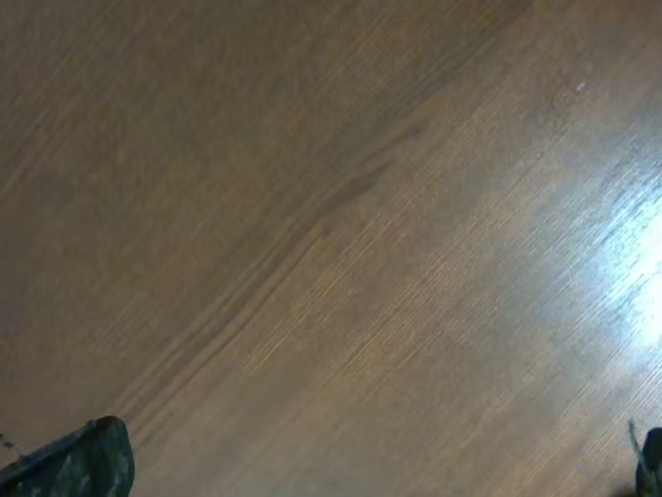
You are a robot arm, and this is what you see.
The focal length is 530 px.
Distance (the surface at (575, 397), the surface at (500, 476)) ... 8 centimeters
camera range to the surface at (291, 168) ... 37 centimeters
depth to the surface at (438, 268) ... 37 centimeters
the surface at (575, 397) depth estimate ... 38 centimeters
the surface at (500, 476) distance from viewpoint ... 39 centimeters
the surface at (111, 116) depth estimate ... 37 centimeters
the surface at (151, 288) depth estimate ... 38 centimeters
